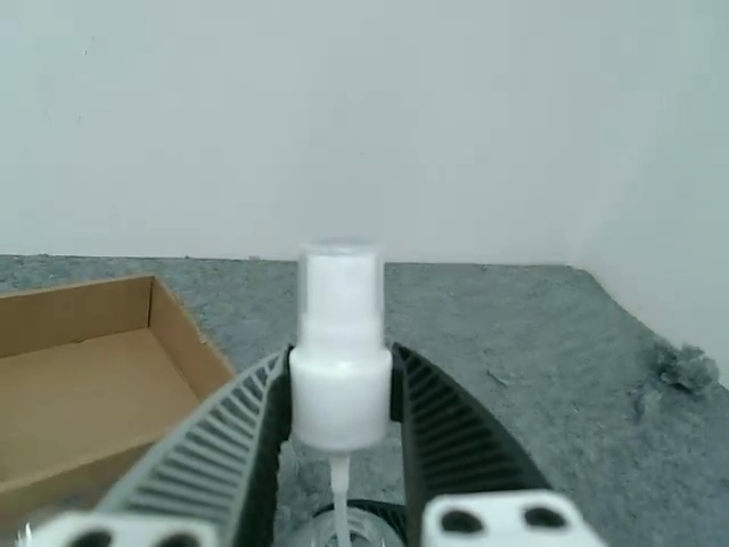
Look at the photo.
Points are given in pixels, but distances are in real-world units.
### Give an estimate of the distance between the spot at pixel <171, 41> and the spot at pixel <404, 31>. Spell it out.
Twenty-four centimetres.

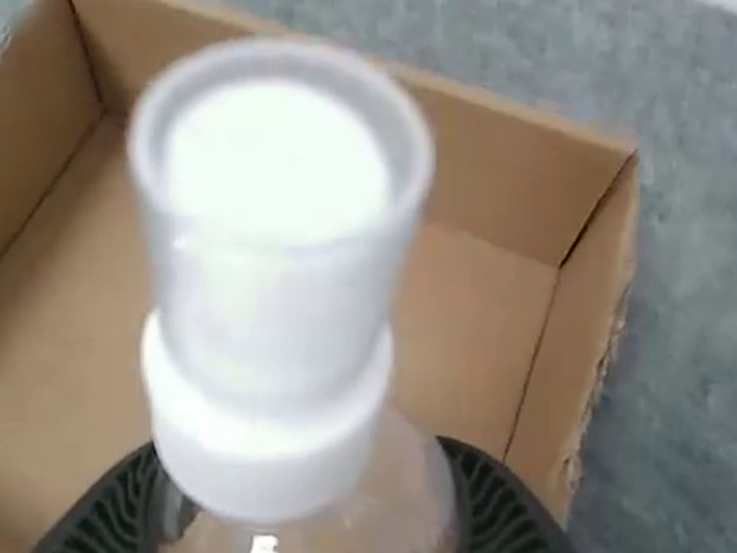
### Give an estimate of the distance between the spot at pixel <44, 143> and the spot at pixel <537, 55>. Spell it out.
Twenty centimetres.

